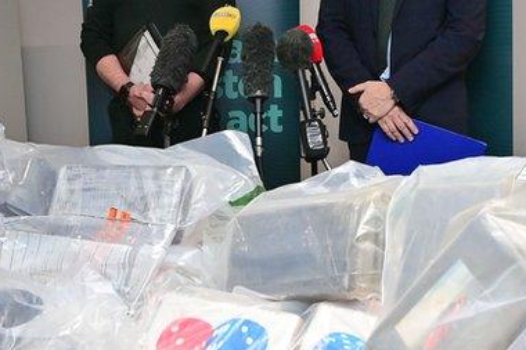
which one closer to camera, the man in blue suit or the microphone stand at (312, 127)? microphone stand
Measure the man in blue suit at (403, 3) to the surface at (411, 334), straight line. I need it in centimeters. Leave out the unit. 207
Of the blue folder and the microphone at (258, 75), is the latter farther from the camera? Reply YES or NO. NO.
